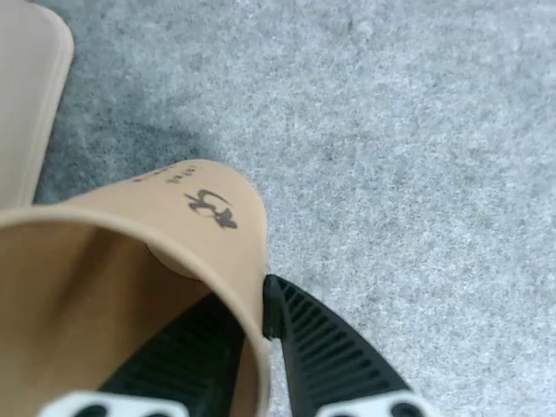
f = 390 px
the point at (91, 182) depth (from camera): 8 in
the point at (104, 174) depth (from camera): 8 in
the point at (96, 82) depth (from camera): 8 in
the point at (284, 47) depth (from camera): 8 in
